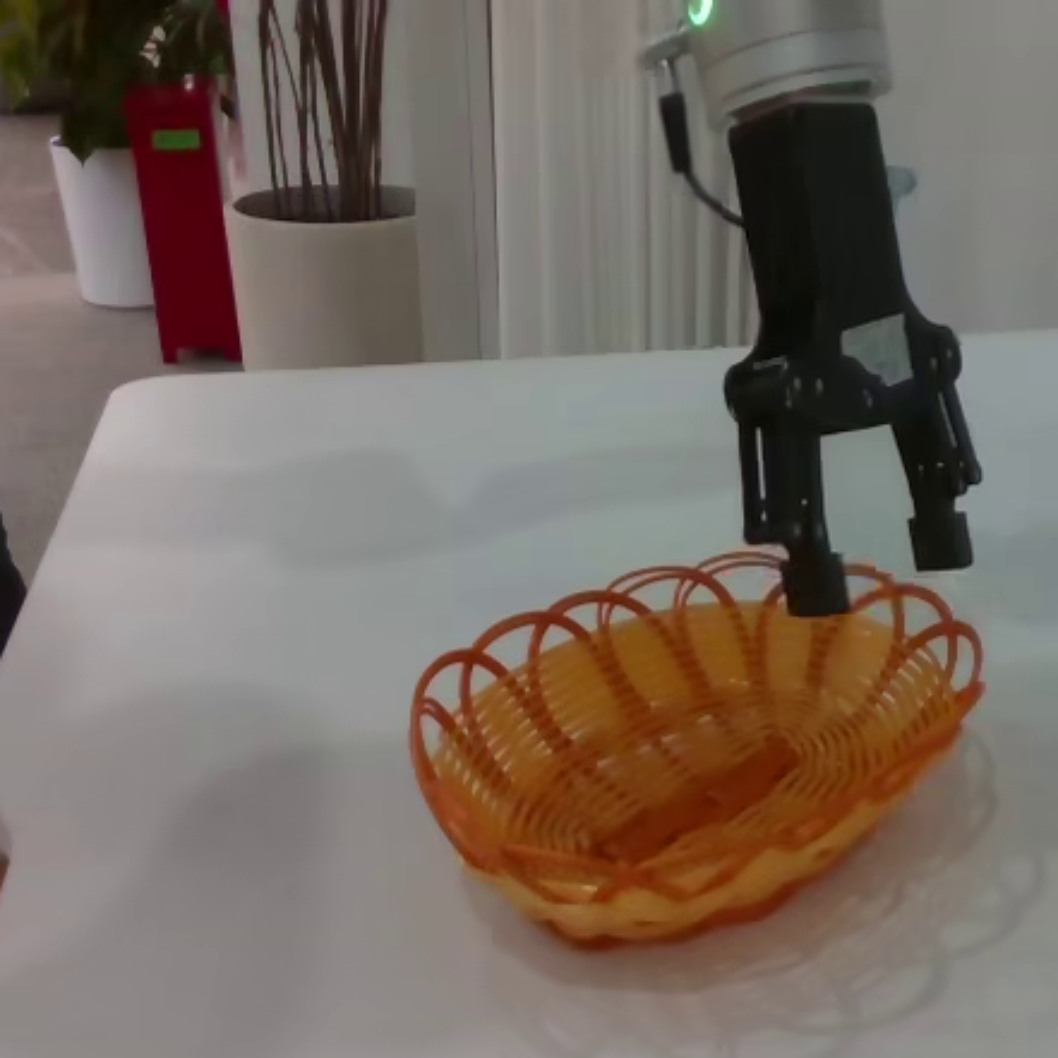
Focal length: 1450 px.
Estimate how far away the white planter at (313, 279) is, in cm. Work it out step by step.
Physical size ≈ 30.3 cm
Edge pixels: (236, 283), (418, 274)
Apparent size = sqrt((418 - 236)^2 + (283 - 274)^2) = 182 px
Depth = focal length * physical size / apparent size = 1450 * 30.3 / 182 = 241.4 cm
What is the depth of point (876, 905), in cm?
39.3
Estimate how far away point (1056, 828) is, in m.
0.424
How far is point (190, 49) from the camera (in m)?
2.756
